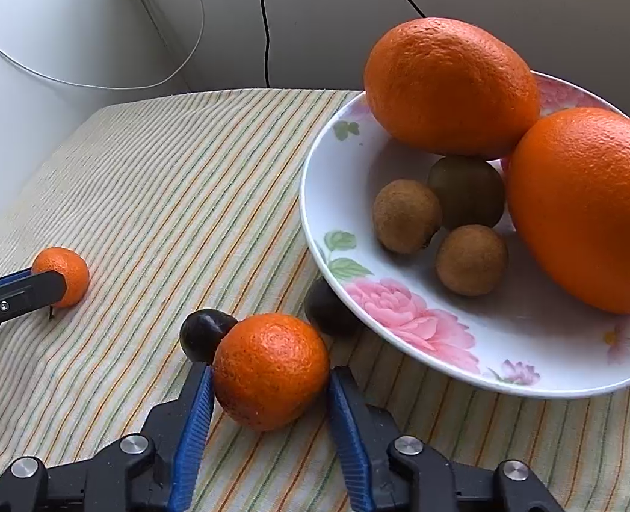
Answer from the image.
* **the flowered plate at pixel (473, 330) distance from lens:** 10 cm
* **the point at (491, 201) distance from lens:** 13 cm
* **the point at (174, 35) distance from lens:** 45 cm
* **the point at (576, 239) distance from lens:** 9 cm
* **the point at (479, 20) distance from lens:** 29 cm
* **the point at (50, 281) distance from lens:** 16 cm
